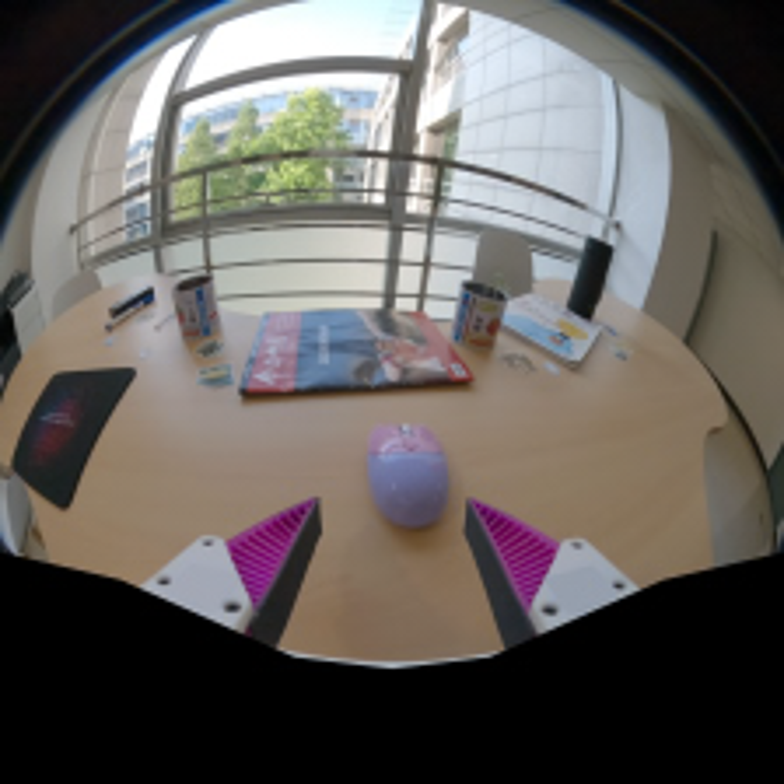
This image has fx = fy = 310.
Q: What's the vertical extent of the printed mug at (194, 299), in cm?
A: 8.0cm
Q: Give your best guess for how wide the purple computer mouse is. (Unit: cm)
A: 5.9cm
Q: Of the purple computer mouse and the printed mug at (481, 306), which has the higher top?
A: the printed mug
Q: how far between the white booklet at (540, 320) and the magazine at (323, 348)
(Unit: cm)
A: 42.8cm
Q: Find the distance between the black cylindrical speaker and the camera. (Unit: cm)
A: 55.1cm
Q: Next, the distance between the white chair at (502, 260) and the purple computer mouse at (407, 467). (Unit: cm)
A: 136.4cm
